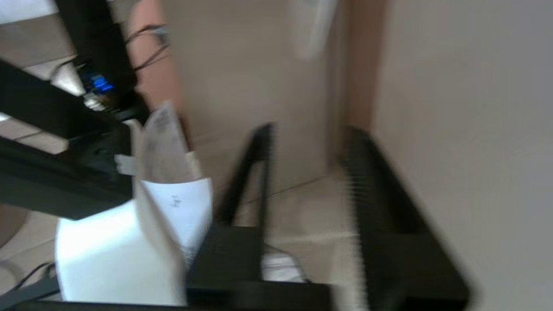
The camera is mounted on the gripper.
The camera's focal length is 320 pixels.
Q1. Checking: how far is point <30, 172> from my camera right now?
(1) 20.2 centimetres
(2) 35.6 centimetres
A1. 1

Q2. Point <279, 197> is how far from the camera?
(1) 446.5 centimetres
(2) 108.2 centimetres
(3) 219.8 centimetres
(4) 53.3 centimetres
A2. 2

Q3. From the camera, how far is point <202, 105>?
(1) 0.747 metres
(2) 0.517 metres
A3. 1

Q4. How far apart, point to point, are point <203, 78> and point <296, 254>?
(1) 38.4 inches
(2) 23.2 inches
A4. 2

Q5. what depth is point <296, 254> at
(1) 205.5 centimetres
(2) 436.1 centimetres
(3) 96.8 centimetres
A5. 3

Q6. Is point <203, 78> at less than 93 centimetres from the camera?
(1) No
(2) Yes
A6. 2

